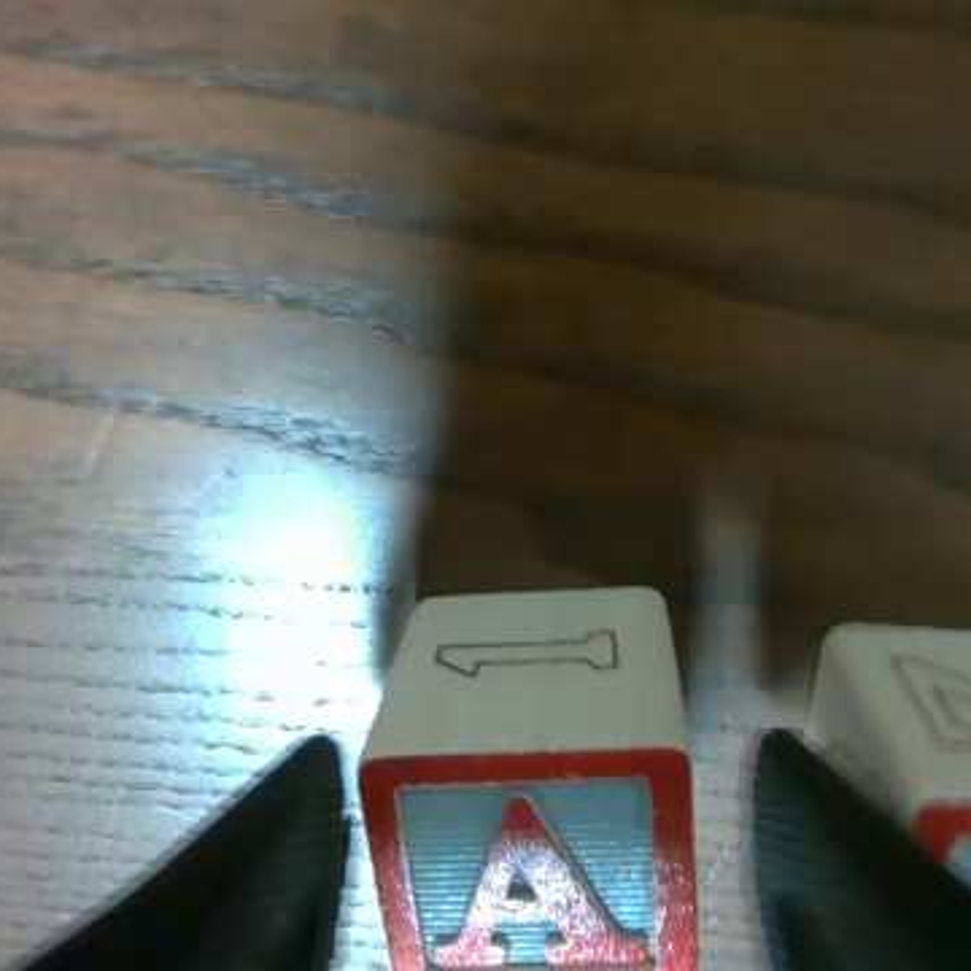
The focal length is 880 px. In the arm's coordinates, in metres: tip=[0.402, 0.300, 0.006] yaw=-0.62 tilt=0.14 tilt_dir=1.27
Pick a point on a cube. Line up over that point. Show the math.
Cube: pixel (524, 767)
Spot straight below the gripper: (534, 802)
Offset right in the picture ≈ 0.000 m
Offset up in the picture ≈ 0.015 m
Picture right, in the arm's axes = (cos(yaw), sin(yaw)) = (cos(-0.62), sin(-0.62)) = (0.814, -0.581)
Picture up, in the arm's axes = (-sin(yaw), cos(yaw)) = (0.581, 0.814)
Move = offset right × picture right + offset up × picture up = 0.000 × (0.814, -0.581) + 0.015 × (0.581, 0.814) = (0.009, 0.012) m
Goal = tip + move = (0.402, 0.300) + (0.009, 0.012) = (0.411, 0.312) m
Length of the move = √(0.009² + 0.012²) = 0.015 m
Lined up before the move (within 0.02 m)? 0.015 < 0.02, so yes
